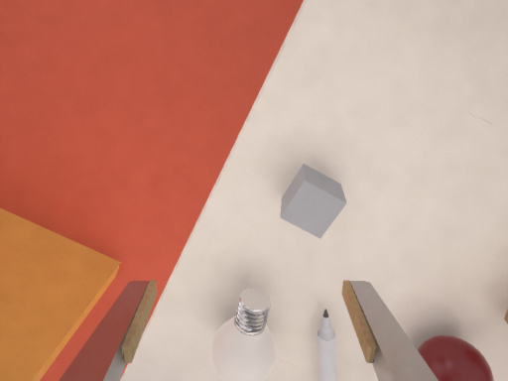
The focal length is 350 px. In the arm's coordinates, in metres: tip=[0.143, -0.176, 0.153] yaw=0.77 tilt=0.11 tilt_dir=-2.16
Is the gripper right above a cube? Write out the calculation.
Cube: pixel (313, 201)
Going straight down, the gripper lands at: (273, 149)
Gap right in the image ≈ 0.028 m
Gap up in the image ≈ -0.024 m
Image right, in the arm's axes = (cos(yaw), sin(yaw)) = (cos(0.77), sin(0.77)) = (0.718, 0.696)
Image up, in the arm's axes = (-sin(yaw), cos(yaw)) = (-0.696, 0.718)
Move = gap right × image right + gap up × image up = 0.028 × (0.718, 0.696) + (-0.024) × (-0.696, 0.718) = (0.037, 0.002) m
Goal = tip + move = (0.143, -0.176) + (0.037, 0.002) = (0.180, -0.174) m
Distance to move = √(0.037² + 0.002²) = 0.037 m
Lined up (within 0.02 m)? 0.037 ≥ 0.02, so no
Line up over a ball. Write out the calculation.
Ball: pixel (454, 359)
Going straight down, the gripper lands at: (273, 149)
Gap right in the image ≈ 0.144 m
Gap up in the image ≈ -0.146 m
Image right, in the arm's axes = (cos(yaw), sin(yaw)) = (cos(0.77), sin(0.77)) = (0.718, 0.696)
Image up, in the arm's axes = (-sin(yaw), cos(yaw)) = (-0.696, 0.718)
Move = gap right × image right + gap up × image up = 0.144 × (0.718, 0.696) + (-0.146) × (-0.696, 0.718) = (0.205, -0.005) m
Goal = tip + move = (0.143, -0.176) + (0.205, -0.005) = (0.348, -0.181) m
Distance to move = √(0.205² + (-0.005)²) = 0.205 m
Lined up before moving (within 0.02 m)? 0.205 ≥ 0.02, so no
